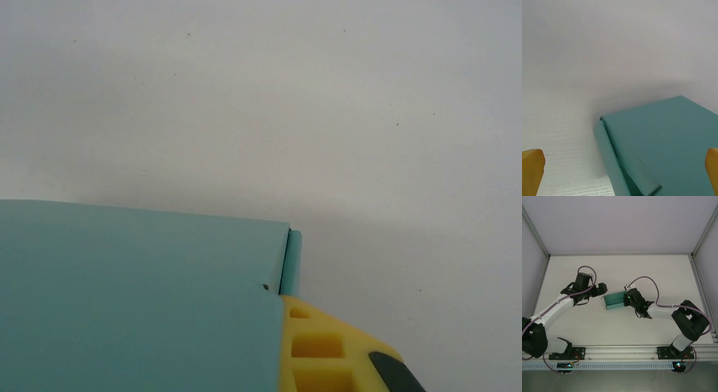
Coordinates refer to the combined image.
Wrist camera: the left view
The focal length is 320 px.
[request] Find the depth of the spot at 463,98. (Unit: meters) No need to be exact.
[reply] I'd say 0.23 meters.
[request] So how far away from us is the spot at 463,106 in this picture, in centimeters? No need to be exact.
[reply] About 23 centimeters.
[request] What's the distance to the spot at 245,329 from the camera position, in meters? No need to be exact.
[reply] Somewhere near 0.07 meters.
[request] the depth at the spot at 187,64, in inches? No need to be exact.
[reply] Close to 11 inches.
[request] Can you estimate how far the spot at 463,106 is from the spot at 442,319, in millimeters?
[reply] 153 millimeters or so.
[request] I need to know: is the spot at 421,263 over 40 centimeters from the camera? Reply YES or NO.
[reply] NO
